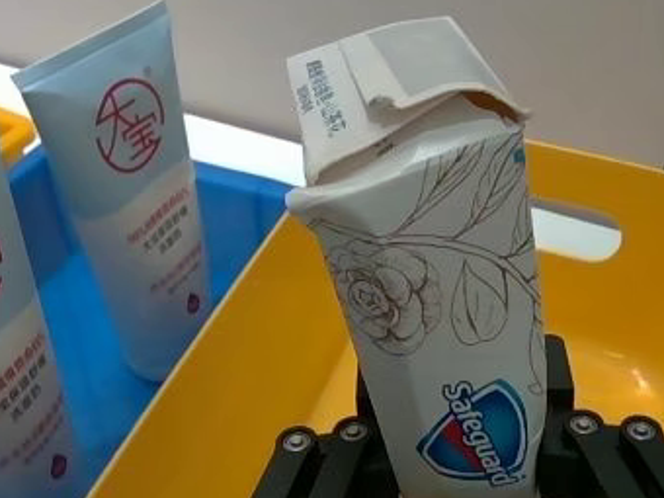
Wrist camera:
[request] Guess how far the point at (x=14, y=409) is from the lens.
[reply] 28.5 centimetres
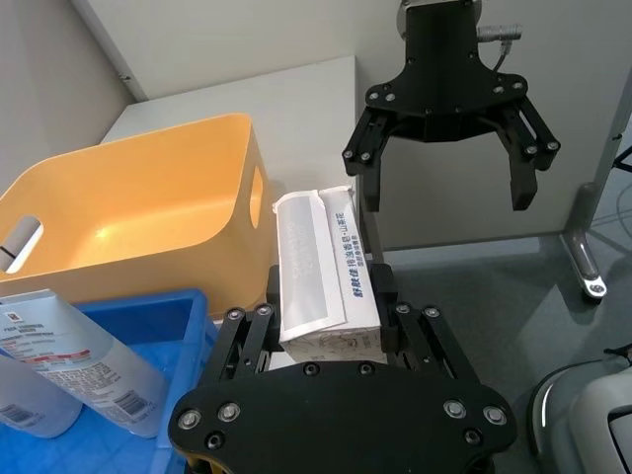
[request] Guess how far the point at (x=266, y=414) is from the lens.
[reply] 9.8 centimetres
